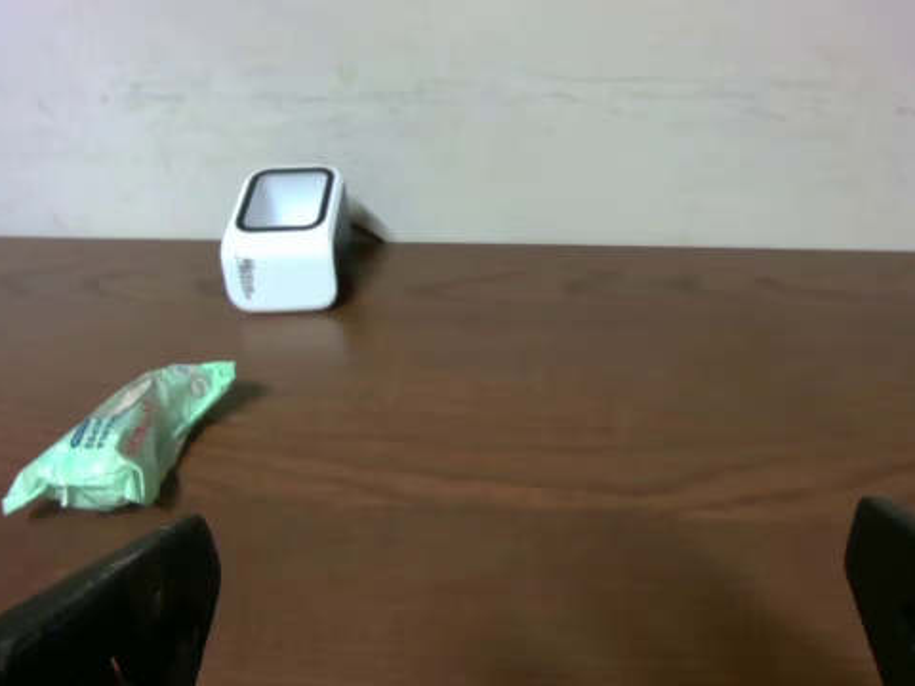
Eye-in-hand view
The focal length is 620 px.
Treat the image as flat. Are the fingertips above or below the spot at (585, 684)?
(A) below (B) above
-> B
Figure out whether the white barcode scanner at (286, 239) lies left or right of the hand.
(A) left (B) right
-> A
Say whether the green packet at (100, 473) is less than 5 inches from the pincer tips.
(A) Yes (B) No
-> B
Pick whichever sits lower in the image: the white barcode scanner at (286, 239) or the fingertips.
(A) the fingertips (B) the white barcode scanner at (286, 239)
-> A
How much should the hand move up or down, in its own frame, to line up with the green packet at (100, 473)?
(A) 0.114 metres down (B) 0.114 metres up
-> A
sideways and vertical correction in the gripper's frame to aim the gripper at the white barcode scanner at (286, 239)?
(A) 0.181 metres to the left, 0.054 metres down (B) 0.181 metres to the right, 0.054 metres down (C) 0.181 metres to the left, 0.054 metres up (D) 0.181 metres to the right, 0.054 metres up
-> A
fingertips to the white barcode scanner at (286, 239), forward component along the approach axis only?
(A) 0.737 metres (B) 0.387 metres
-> B
